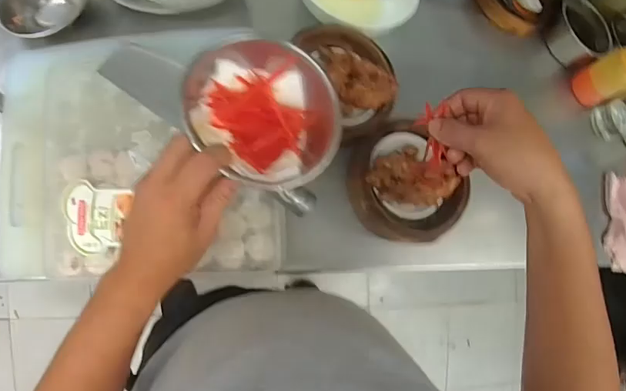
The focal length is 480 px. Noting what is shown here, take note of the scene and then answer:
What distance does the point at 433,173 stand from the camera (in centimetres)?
61.8

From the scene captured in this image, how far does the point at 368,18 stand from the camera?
745 millimetres

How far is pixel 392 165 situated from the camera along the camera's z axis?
0.605 m

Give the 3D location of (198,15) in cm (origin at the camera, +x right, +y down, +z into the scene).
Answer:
(-15.9, -28.2, 68.1)

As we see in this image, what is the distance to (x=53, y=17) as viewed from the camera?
61.4cm

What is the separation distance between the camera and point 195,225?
40.0 centimetres

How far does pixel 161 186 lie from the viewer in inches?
15.31

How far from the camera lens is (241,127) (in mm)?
475

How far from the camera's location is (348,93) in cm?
62.2

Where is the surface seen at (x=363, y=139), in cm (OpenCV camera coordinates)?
(7.2, -7.9, 65.9)

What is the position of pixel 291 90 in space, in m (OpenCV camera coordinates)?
(-0.019, -0.111, 0.492)

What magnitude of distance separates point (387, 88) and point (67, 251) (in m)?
0.467

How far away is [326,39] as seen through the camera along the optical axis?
65.6 cm
